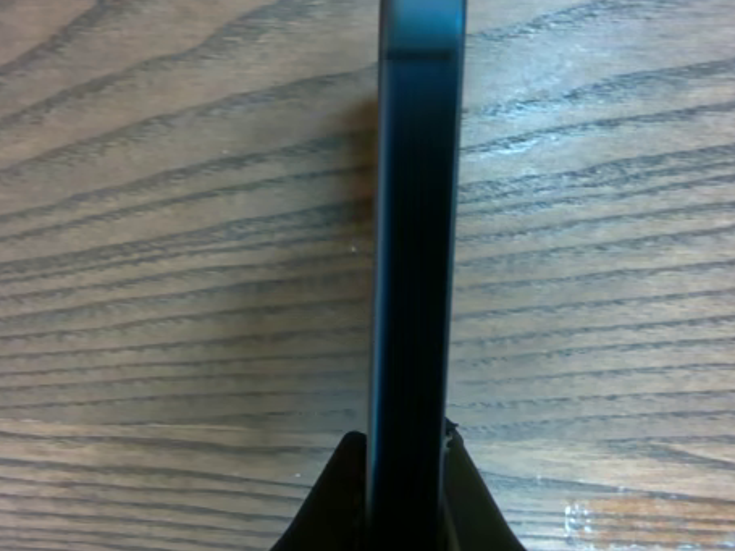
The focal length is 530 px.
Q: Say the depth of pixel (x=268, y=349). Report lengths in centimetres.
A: I'd estimate 15.2 centimetres.
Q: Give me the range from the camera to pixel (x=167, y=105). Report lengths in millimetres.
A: It's roughly 142 millimetres from the lens.
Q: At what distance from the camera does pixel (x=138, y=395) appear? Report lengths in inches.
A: Looks like 6.3 inches.
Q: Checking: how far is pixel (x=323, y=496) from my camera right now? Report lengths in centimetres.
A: Roughly 6.8 centimetres.
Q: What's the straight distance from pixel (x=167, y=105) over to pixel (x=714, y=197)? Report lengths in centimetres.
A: The distance is about 14.7 centimetres.
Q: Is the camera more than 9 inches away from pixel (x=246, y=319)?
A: No.
